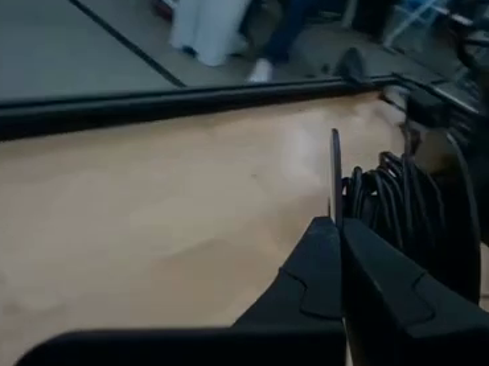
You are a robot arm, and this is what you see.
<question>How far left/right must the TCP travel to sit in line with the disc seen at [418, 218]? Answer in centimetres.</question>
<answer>2.6 cm to the right</answer>
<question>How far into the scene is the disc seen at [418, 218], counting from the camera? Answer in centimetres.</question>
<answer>~13.1 cm</answer>
